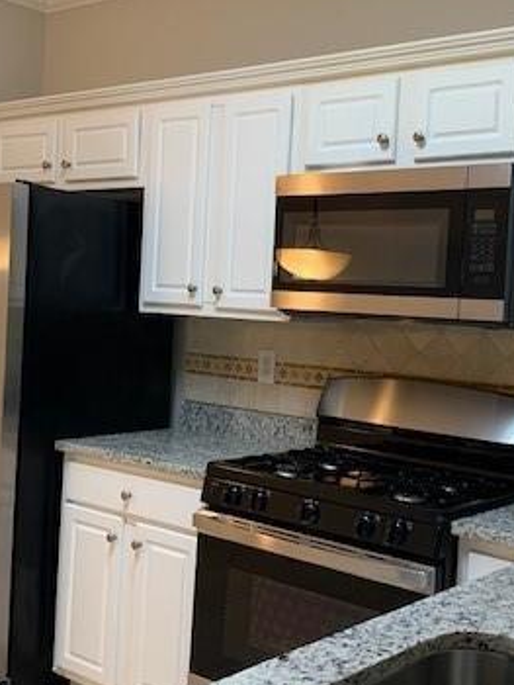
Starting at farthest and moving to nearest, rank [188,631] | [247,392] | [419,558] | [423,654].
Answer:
[247,392]
[188,631]
[419,558]
[423,654]

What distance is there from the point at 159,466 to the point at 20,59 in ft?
7.12

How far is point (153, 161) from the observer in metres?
3.36

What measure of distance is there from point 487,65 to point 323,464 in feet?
4.03

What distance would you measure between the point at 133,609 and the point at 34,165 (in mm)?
1755

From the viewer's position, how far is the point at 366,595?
248 cm

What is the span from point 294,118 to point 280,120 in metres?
0.05

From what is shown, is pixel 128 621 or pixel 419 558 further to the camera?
pixel 128 621

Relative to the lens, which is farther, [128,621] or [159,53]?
[159,53]

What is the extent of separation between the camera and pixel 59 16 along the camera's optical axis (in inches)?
169

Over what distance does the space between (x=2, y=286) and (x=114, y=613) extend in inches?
44.1

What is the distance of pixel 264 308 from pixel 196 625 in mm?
985

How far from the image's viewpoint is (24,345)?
3135mm

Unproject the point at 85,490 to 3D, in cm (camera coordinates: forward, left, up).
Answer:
(325, 58, -49)

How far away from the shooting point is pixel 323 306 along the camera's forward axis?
2.83 metres

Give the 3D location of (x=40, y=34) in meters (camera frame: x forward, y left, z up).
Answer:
(4.32, 0.98, 1.39)

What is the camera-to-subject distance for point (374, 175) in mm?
2743

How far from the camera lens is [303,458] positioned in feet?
9.99

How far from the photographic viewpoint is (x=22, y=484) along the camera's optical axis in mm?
3206

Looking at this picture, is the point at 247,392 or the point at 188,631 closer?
the point at 188,631

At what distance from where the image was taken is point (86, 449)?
320 centimetres

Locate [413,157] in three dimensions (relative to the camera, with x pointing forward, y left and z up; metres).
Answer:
(2.75, -0.44, 0.52)

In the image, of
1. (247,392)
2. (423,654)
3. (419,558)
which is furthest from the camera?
(247,392)
